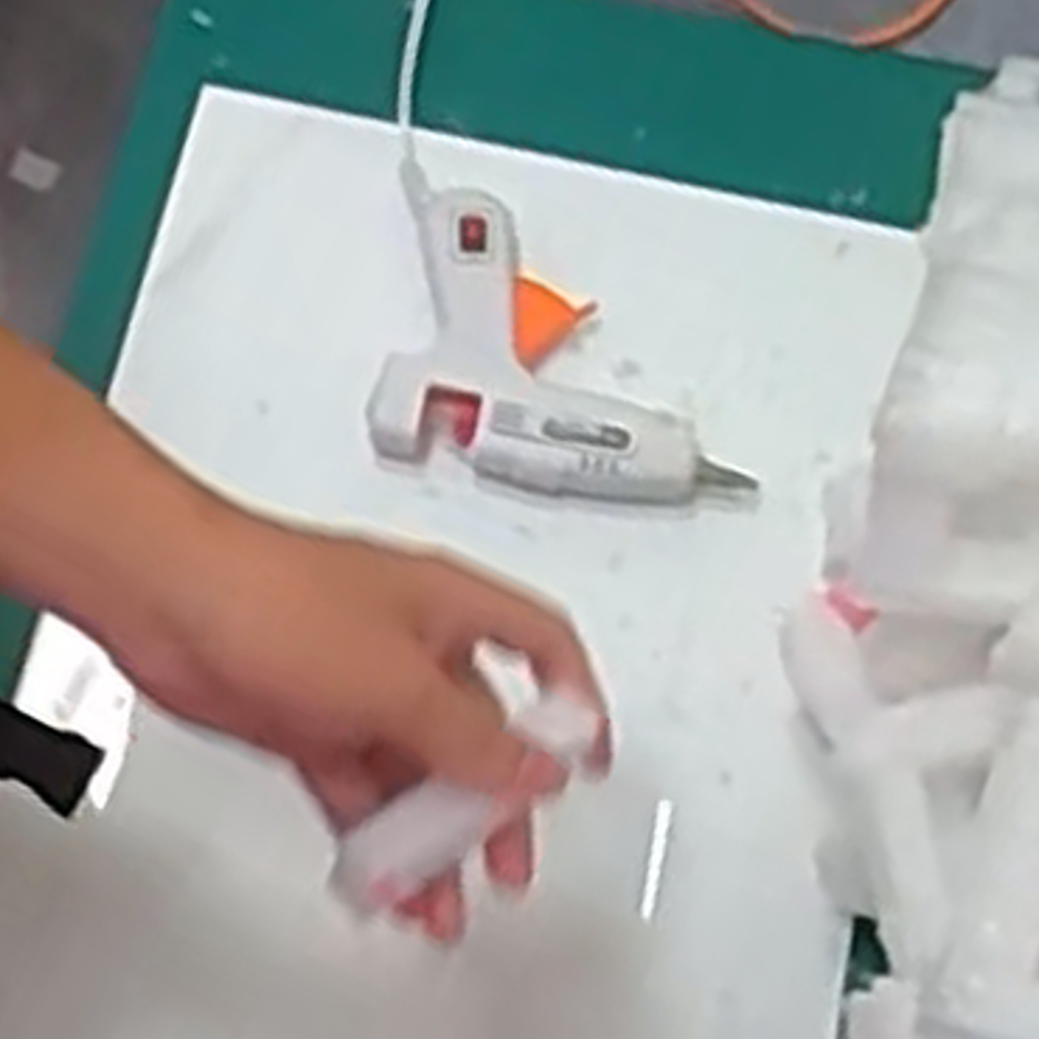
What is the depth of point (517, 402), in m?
0.757
